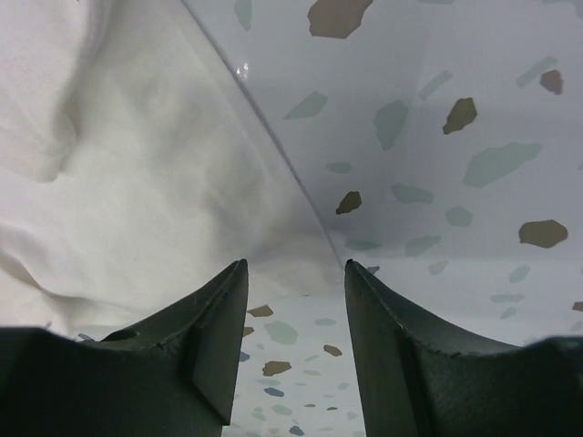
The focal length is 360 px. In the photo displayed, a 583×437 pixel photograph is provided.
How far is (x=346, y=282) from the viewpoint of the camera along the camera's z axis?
0.503ft

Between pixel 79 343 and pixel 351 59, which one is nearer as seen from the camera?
pixel 79 343

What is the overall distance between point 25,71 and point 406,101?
125 millimetres

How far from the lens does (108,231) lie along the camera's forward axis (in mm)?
164

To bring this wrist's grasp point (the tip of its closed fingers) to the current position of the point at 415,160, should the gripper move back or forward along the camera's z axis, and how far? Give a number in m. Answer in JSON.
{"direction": "back", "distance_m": 0.025}

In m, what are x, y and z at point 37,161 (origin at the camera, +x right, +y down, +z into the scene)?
(-0.104, -0.025, 0.141)

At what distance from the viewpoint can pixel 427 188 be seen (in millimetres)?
131

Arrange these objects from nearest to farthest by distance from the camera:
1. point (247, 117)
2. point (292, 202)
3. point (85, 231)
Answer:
point (247, 117) < point (292, 202) < point (85, 231)

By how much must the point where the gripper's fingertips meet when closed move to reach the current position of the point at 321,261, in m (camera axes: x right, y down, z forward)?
(0.011, -0.001, 0.013)

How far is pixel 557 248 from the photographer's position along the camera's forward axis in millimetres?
143

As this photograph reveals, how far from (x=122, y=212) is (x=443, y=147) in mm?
132

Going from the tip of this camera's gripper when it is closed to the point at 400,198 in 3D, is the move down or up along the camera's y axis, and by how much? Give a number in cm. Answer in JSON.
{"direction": "up", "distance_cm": 2.8}

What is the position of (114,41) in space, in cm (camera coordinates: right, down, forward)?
(-5.6, -5.6, 10.8)

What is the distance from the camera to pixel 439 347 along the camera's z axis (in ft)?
0.218

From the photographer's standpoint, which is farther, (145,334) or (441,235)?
(441,235)

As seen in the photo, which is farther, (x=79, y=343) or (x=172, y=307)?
(x=172, y=307)

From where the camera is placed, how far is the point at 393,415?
0.075 metres

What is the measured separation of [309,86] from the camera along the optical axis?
0.111m

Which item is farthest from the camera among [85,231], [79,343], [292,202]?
[85,231]

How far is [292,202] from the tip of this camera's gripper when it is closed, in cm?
2.7

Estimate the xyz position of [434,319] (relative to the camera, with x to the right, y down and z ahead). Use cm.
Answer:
(3.4, 2.4, 8.9)

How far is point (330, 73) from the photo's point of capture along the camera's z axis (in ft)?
0.353

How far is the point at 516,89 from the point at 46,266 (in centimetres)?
22.2

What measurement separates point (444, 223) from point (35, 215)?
178mm

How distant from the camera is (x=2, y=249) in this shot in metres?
0.181

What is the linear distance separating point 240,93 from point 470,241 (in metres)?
0.106

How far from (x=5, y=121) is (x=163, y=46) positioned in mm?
72
